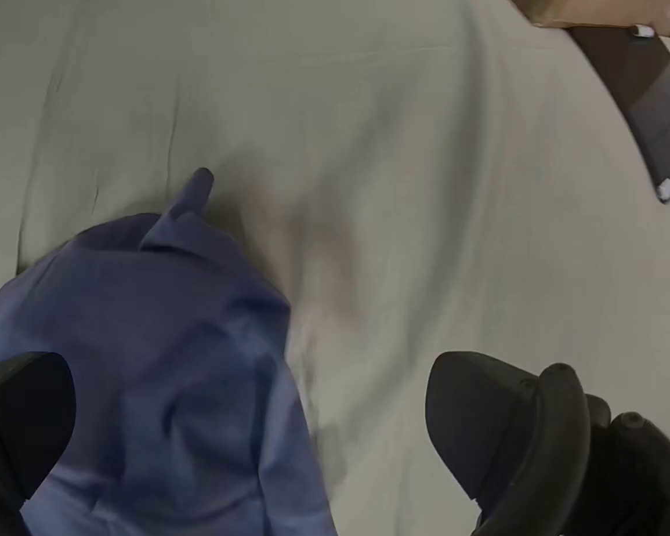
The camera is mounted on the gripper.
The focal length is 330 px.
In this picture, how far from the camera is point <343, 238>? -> approximately 0.152m
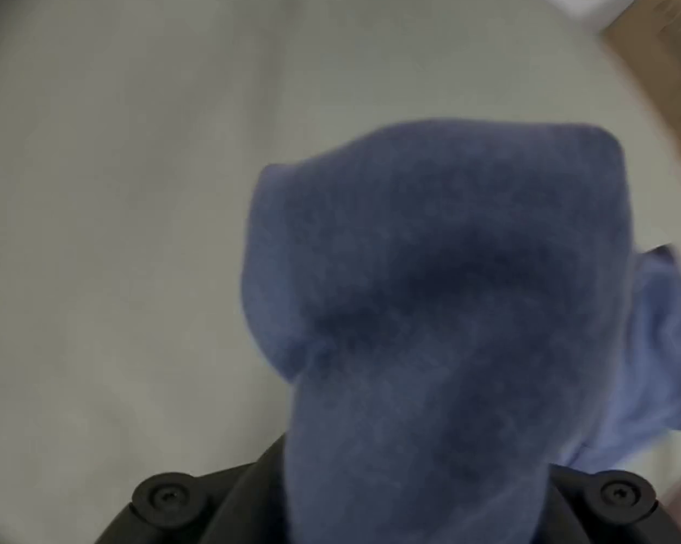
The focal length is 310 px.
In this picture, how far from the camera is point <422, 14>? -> approximately 0.255m
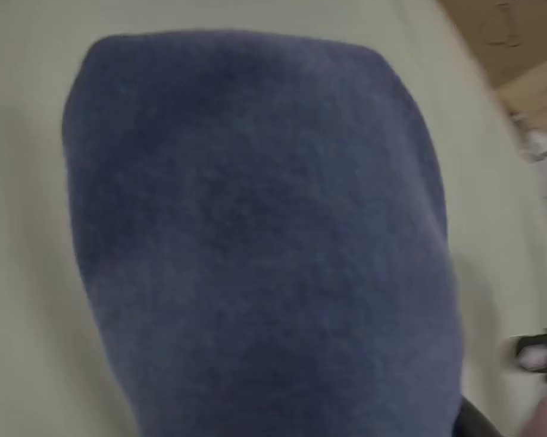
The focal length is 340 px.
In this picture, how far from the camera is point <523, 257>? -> approximately 0.402m
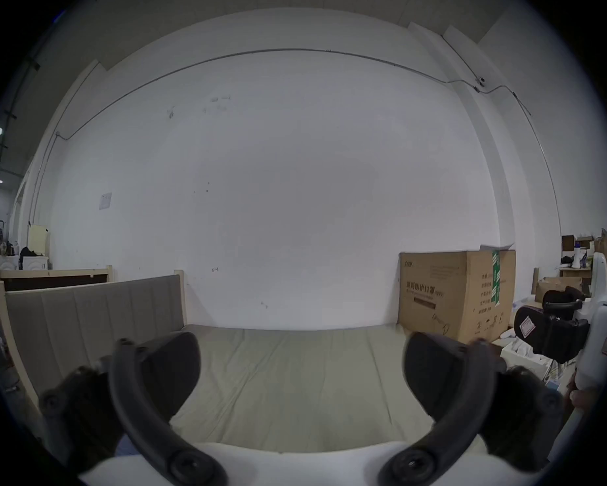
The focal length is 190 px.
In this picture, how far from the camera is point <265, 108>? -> approximately 1.257m
